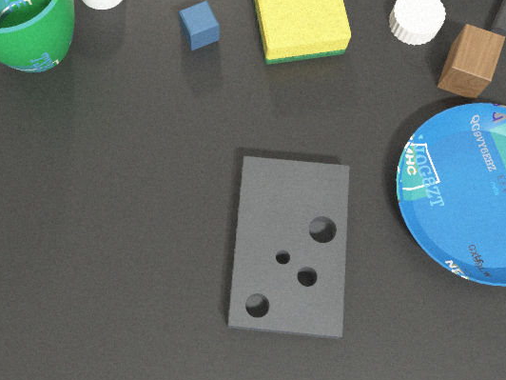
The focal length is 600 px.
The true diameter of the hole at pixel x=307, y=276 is 0.5 inches.
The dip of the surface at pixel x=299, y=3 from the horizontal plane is 0°.
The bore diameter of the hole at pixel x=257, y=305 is 0.6 inches.
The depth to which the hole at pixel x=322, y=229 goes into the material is 0.5 inches.
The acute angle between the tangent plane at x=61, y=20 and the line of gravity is 4°.
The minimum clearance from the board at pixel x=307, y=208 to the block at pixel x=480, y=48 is 3.9 inches.
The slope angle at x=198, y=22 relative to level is 0°.
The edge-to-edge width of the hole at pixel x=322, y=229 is 0.7 inches.
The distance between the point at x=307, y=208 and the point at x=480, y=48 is 6.7 inches.
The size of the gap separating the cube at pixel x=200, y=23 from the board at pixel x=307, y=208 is 3.9 inches.
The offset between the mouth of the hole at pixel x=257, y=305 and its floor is 0.5 inches.
